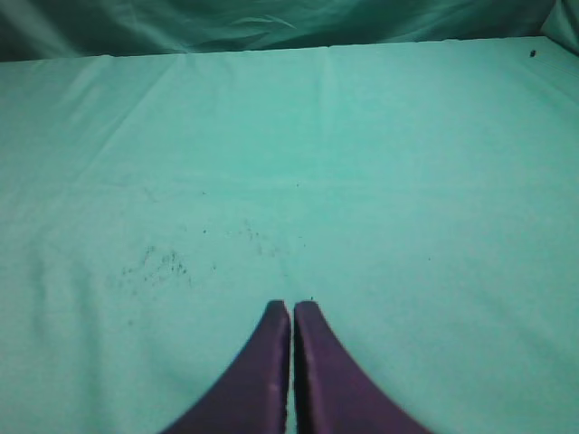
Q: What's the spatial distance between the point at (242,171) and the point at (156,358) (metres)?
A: 0.199
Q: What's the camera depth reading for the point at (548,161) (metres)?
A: 0.387
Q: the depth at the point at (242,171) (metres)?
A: 0.426
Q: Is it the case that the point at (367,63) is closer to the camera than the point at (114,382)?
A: No
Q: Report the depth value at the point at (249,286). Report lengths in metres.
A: 0.312
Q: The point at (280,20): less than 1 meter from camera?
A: Yes
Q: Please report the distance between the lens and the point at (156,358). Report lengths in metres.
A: 0.276
